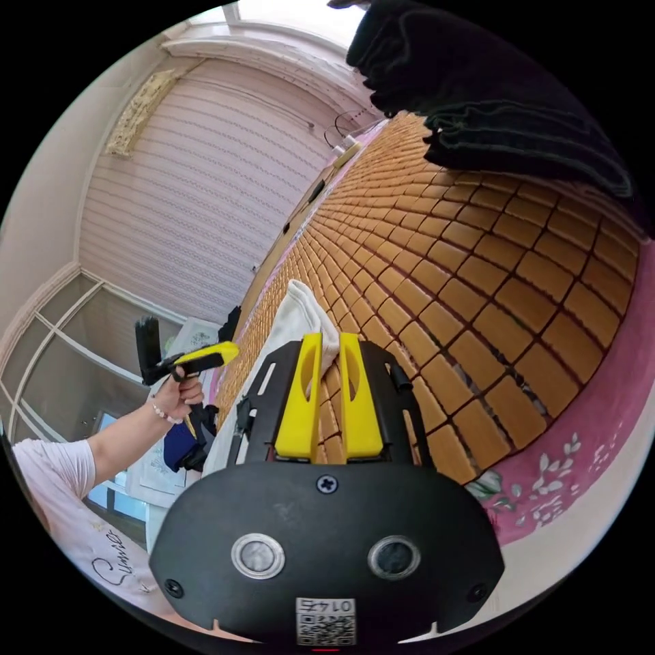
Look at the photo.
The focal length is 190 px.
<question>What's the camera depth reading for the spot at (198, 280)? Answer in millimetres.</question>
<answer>1567 mm</answer>
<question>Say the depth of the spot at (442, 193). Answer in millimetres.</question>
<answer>141 mm</answer>
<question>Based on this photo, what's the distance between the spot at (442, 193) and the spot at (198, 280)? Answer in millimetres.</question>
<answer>2022 mm</answer>
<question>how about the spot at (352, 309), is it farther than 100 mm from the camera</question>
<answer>yes</answer>
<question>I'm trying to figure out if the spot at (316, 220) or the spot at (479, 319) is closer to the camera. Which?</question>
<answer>the spot at (479, 319)</answer>
